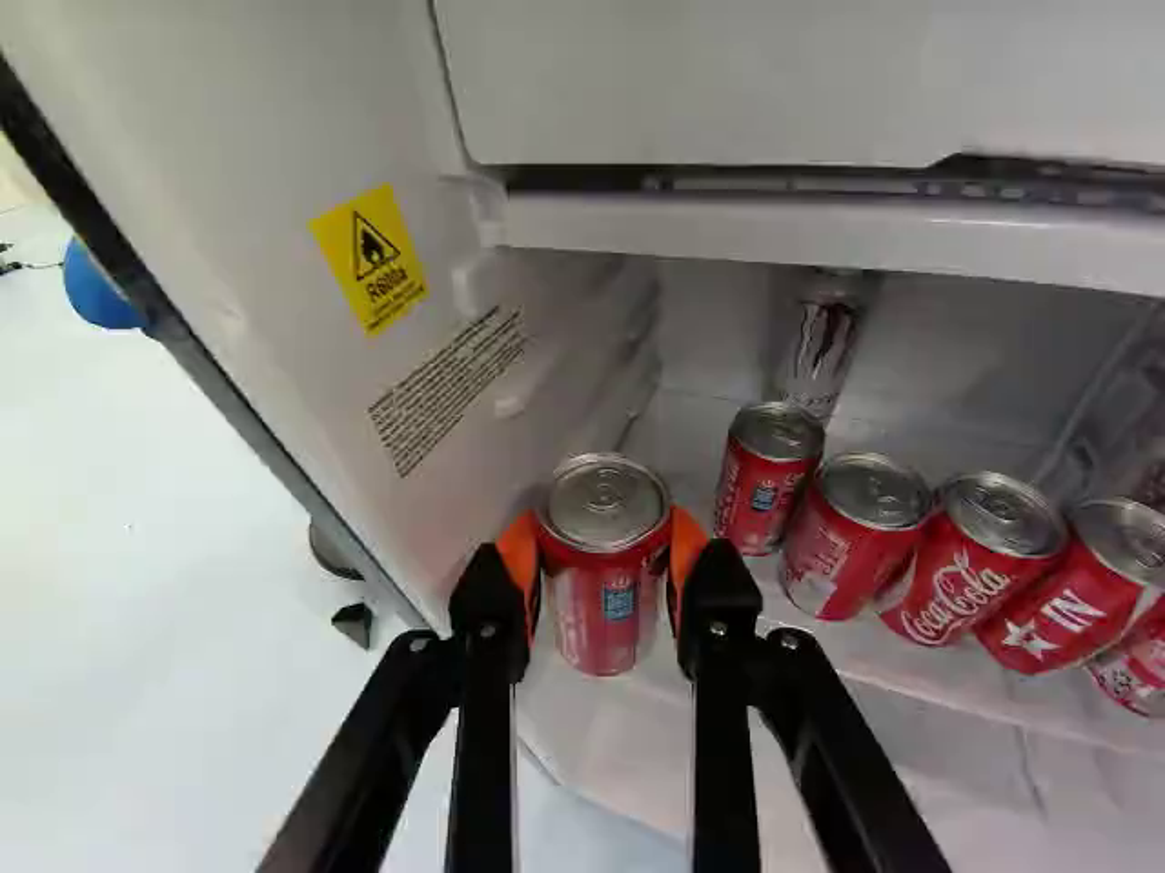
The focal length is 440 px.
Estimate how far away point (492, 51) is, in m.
0.11
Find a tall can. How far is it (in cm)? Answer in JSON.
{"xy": [1098, 555], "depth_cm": 19.3}
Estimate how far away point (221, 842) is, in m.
0.51
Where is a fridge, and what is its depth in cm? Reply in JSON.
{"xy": [601, 186], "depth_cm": 14.3}
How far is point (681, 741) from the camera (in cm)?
55.3
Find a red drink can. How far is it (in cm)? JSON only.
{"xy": [996, 535], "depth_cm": 20.6}
